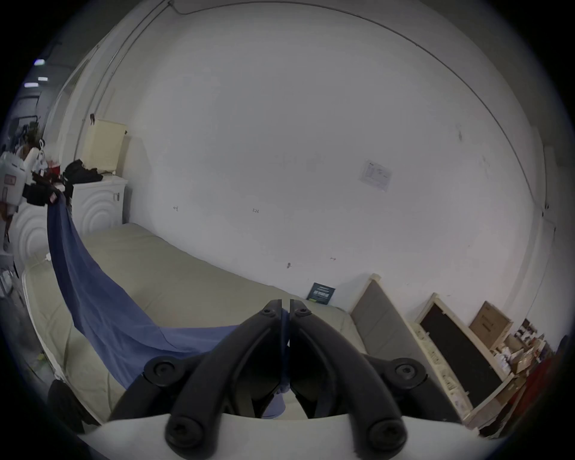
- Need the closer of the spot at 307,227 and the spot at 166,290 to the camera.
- the spot at 166,290
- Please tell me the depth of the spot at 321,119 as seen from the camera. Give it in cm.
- approx. 94.8 centimeters
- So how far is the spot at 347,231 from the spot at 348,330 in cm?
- approx. 65.1 centimeters
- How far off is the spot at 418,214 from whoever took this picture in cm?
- approx. 102.5 centimeters
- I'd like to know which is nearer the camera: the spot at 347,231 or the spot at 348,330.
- the spot at 348,330
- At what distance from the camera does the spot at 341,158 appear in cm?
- approx. 100.0 centimeters
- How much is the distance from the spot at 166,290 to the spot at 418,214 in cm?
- approx. 169.3 centimeters
